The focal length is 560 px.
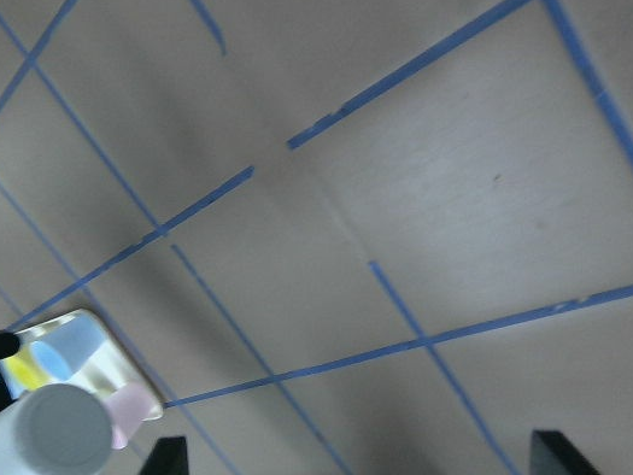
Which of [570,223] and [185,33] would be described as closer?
[570,223]

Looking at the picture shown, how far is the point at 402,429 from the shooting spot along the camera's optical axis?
2.270 feet

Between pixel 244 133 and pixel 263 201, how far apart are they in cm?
8.2

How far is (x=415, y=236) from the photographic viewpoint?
54.0 centimetres

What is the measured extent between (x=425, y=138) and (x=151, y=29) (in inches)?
11.59

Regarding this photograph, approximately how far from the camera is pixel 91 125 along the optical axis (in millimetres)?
702

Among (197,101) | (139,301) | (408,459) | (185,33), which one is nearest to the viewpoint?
(185,33)

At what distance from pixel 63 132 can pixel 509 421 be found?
0.65m

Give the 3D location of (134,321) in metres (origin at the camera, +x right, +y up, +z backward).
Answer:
(-0.277, -0.127, -0.850)

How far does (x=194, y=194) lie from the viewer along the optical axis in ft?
2.22

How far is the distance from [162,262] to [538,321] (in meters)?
0.48

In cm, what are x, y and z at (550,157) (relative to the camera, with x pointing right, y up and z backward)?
(17.8, 6.1, -42.7)

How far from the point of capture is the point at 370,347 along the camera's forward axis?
67.0 centimetres

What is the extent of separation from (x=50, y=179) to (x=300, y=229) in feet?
1.32

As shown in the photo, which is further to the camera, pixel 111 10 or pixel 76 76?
pixel 76 76

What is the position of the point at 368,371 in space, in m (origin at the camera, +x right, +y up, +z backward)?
(0.062, -0.160, -0.667)

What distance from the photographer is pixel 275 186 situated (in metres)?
0.59

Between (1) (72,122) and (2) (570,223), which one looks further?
(1) (72,122)

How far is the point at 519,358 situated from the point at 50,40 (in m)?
0.62

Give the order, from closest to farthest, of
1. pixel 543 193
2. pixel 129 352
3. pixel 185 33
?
pixel 543 193 < pixel 185 33 < pixel 129 352

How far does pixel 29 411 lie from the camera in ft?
1.38

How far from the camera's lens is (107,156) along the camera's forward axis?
0.72 meters

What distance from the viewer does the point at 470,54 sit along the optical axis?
0.41 metres
